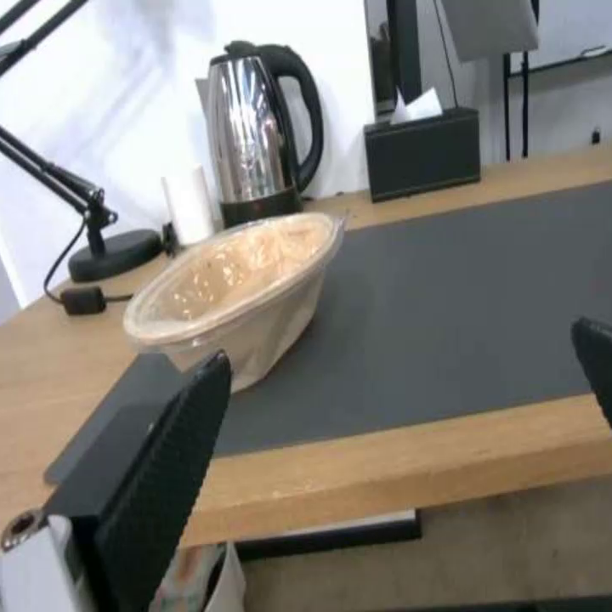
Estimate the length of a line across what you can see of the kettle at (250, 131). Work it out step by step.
True span ≈ 20.0 cm
Edges: (209, 137), (322, 122)
Apparent span = √((322 - 209)² + (137 - 122)²) = 114 px
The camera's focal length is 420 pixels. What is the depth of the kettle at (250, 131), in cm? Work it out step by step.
Distance from the camera = focal length × true span / apparent span = 420 × 20.0 / 114 = 73.7 cm
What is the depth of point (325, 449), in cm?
25.2
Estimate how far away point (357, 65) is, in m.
0.792
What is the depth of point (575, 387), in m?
0.256
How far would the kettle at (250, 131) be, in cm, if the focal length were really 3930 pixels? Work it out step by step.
Distance from the camera = focal length × true span / apparent span = 3930 × 20.0 / 114 = 689.5 cm
